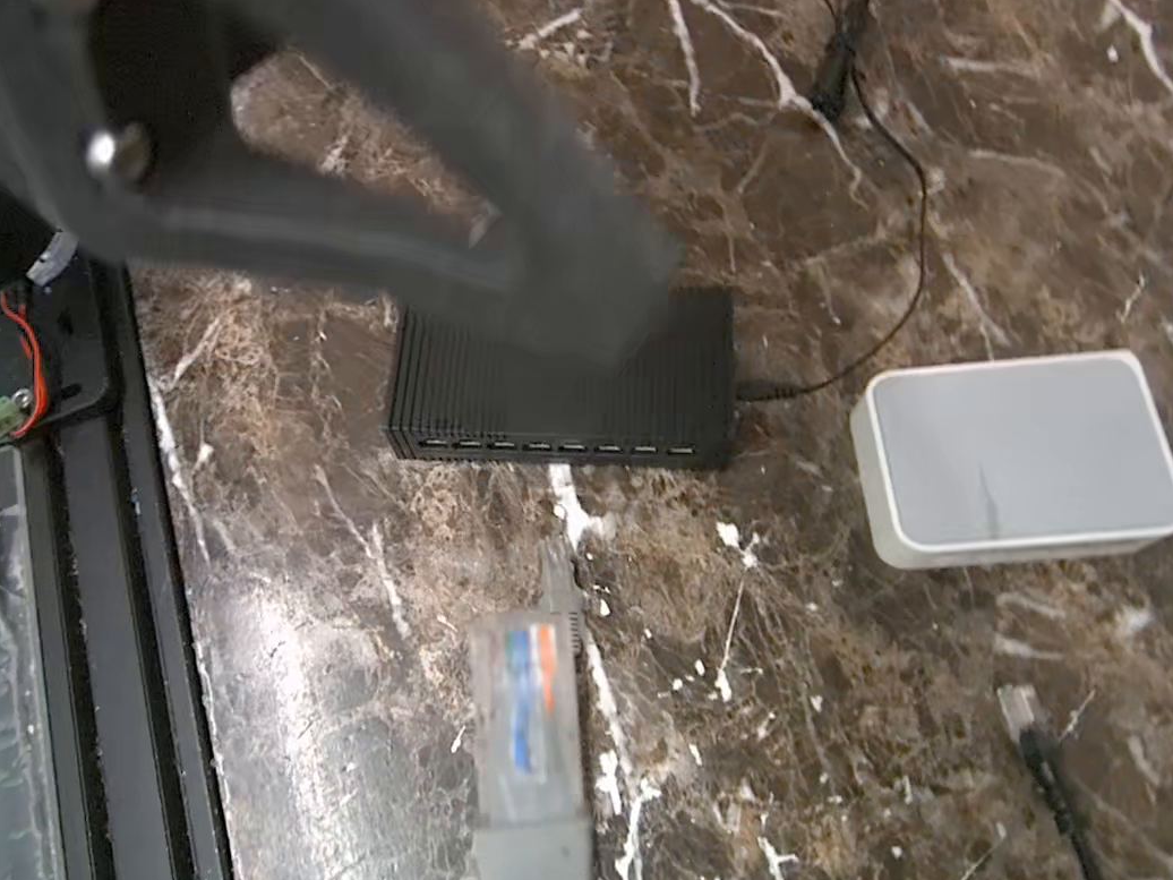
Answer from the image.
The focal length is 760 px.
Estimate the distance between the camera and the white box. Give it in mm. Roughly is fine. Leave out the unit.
282
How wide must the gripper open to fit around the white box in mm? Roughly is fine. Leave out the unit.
74
